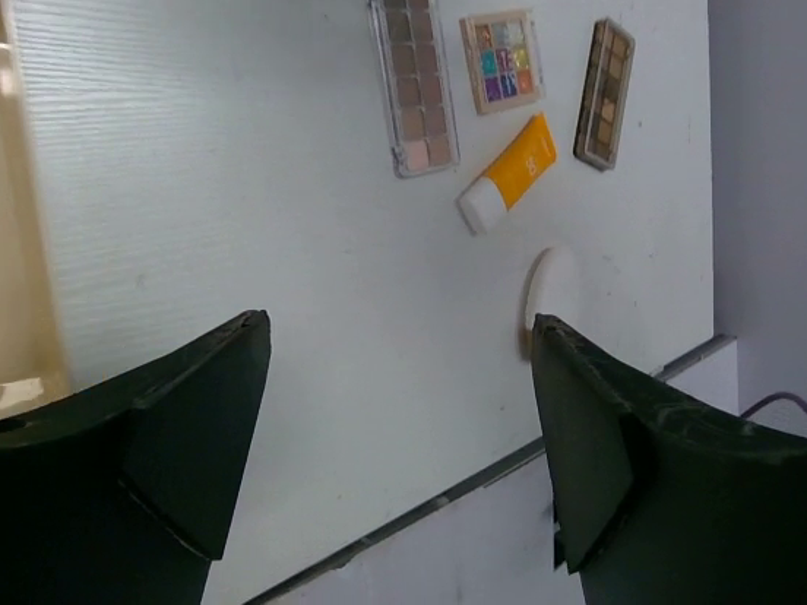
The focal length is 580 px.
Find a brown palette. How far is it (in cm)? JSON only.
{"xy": [613, 46], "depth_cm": 53.1}
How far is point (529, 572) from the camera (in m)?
0.507
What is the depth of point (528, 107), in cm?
46.9
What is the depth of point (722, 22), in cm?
69.5
